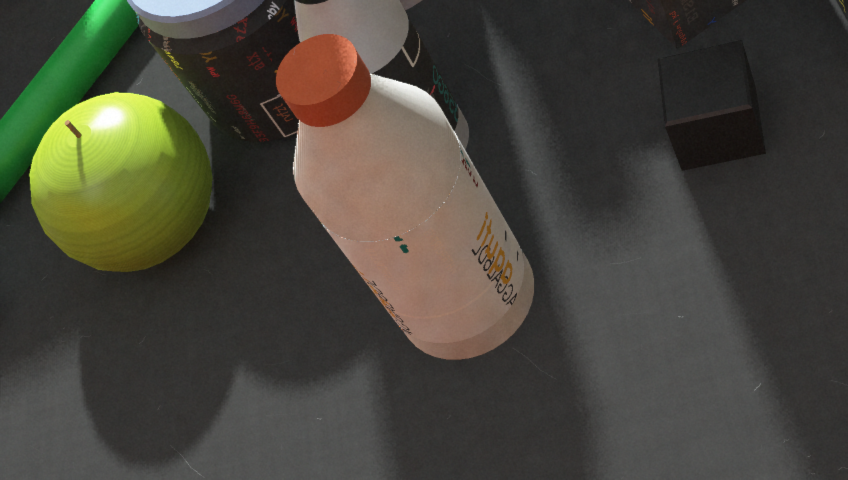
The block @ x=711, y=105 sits 62 centimetres from the camera.
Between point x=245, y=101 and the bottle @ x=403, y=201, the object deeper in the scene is point x=245, y=101.
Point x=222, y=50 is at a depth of 67 centimetres.
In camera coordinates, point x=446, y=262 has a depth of 58 centimetres.
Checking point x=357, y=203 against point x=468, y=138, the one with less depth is point x=357, y=203.
